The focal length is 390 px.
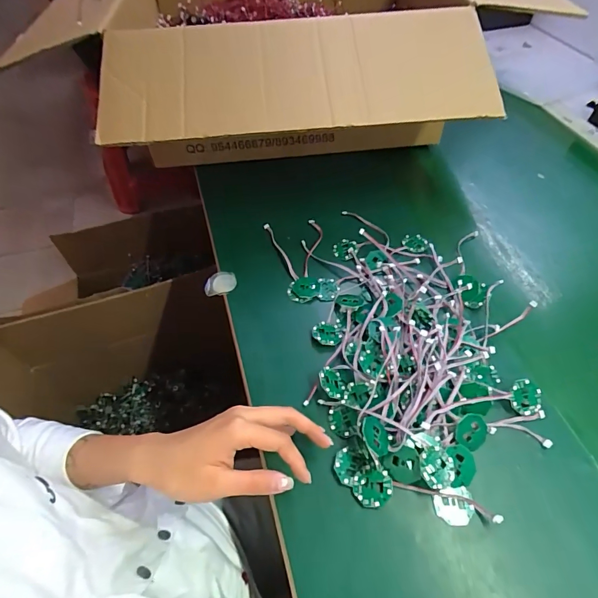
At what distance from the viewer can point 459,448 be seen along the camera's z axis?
369mm

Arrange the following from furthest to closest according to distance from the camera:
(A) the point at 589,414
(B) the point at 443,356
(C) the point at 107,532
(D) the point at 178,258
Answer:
(D) the point at 178,258 > (A) the point at 589,414 > (B) the point at 443,356 > (C) the point at 107,532

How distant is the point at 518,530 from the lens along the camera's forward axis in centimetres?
34.0

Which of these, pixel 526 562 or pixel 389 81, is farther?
pixel 389 81

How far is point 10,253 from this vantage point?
5.925ft

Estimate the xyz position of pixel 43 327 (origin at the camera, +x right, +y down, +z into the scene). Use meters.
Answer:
(-0.561, 0.063, 0.863)

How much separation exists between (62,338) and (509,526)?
0.914m

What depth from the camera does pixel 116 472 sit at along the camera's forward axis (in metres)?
0.329

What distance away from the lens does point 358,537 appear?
1.106 ft

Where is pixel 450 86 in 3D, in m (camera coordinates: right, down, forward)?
(0.185, -0.259, 0.465)

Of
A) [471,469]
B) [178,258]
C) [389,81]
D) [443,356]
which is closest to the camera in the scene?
[471,469]

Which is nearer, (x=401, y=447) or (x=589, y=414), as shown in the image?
(x=401, y=447)

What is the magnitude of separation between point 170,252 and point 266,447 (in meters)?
0.991

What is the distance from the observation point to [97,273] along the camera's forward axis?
121.6cm

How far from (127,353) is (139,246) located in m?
0.386

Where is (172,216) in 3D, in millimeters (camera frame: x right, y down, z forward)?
(-373, -243, 1143)

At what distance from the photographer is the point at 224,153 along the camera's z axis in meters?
0.663

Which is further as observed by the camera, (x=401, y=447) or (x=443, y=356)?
(x=443, y=356)

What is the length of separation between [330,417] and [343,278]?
18.4 centimetres

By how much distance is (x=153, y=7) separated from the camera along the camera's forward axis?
34.68 inches

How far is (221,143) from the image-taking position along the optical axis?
0.641 metres

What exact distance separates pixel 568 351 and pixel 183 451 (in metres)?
0.874

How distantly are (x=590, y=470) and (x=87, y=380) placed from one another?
3.245 feet
